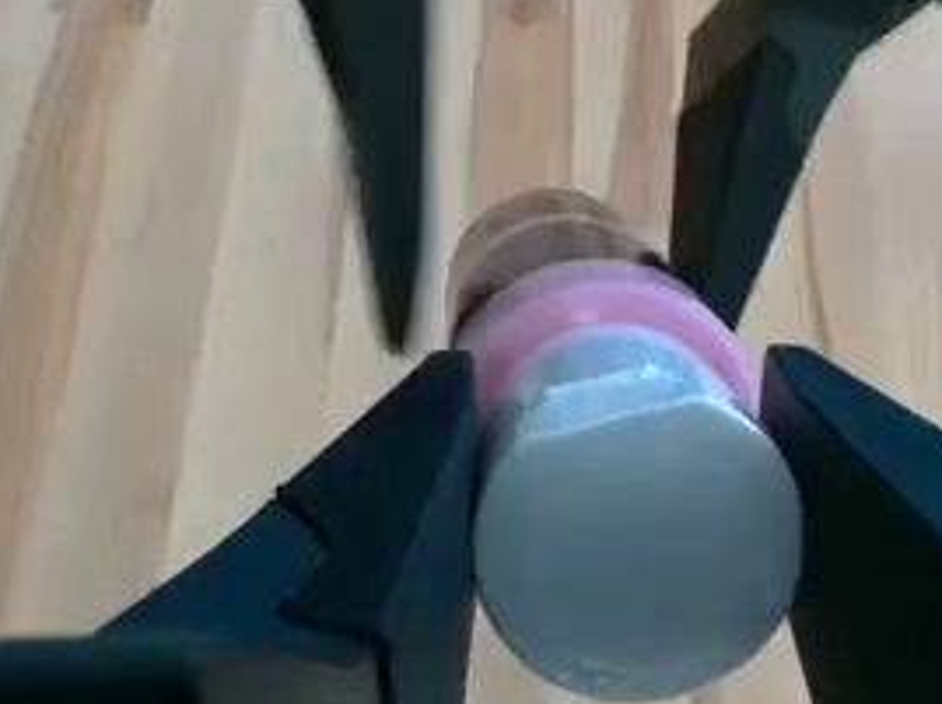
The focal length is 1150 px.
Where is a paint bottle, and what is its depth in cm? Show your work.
Pixel: (639, 499)
Edge pixels: (486, 456), (757, 428)
Apparent size = √((757 - 486)² + (456 - 428)²) = 272 px
Actual size ≈ 2.2 cm
Depth = focal length · actual size / apparent size = 1150 · 2.2 / 272 = 9.3 cm
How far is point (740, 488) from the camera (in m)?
0.09
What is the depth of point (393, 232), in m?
0.16
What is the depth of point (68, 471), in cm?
37.9
